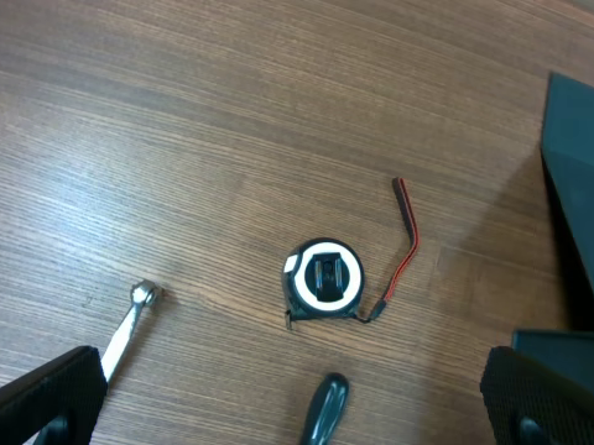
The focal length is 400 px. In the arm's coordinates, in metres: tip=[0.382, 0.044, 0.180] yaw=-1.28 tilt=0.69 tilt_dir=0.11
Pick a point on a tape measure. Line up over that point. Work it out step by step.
Tape measure: at (322, 271)
Going straight down, the gripper lands at: (253, 330)
Offset right in the image ≈ 0.042 m
Offset up in the image ≈ 0.040 m
Image right, in the arm's axes = (cos(yaw), sin(yaw)) = (cos(-1.28), sin(-1.28)) = (0.287, -0.958)
Image up, in the arm's axes = (-sin(yaw), cos(yaw)) = (0.958, 0.287)
Move = offset right × image right + offset up × image up = 0.042 × (0.287, -0.958) + 0.040 × (0.958, 0.287) = (0.050, -0.029) m
Target = tip + move = (0.382, 0.044) + (0.050, -0.029) = (0.432, 0.015) m
Length of the move = √(0.050² + (-0.029)²) = 0.058 m
Lined up before the move (within 0.02 m)? 0.058 ≥ 0.02, so no
